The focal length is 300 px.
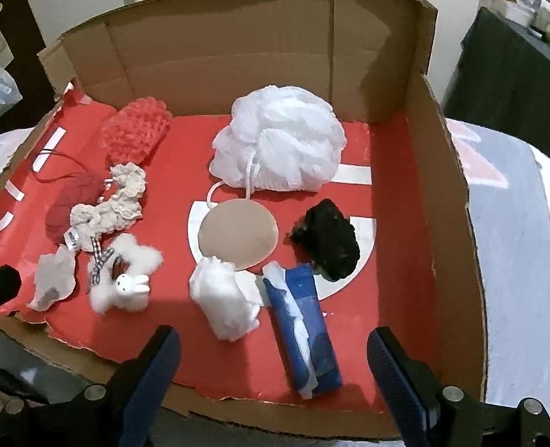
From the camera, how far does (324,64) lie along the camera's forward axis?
240 millimetres

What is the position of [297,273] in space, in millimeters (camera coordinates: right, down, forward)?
(13, 29, 175)

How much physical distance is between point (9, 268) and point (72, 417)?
0.11m

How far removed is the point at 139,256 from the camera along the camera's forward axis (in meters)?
0.19

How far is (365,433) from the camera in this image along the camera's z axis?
0.10 metres

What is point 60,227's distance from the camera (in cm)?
20.5

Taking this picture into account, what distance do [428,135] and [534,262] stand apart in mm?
142

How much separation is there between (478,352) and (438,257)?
0.231 ft

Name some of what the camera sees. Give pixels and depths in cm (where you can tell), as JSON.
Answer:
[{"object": "blue pack", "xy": [303, 329], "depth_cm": 15.5}, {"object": "pale table", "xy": [546, 282]}, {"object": "black scrunchie", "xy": [331, 240], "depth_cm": 17.6}, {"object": "dark-clothed table", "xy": [536, 99]}, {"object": "tan puff", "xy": [238, 233], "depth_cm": 20.4}, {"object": "white cotton wad", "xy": [225, 299], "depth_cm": 16.1}]

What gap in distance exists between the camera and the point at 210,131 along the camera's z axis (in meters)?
0.29

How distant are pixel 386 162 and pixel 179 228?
0.18m

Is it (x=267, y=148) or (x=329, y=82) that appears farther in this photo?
(x=329, y=82)

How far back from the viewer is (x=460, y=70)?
0.93 m

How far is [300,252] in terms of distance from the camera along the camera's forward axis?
20.3cm

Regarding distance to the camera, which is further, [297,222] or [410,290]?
[297,222]

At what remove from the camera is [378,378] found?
9.2 centimetres

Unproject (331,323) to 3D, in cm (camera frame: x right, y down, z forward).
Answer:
(3.4, 5.9, 17.4)

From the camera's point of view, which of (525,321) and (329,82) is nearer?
(525,321)
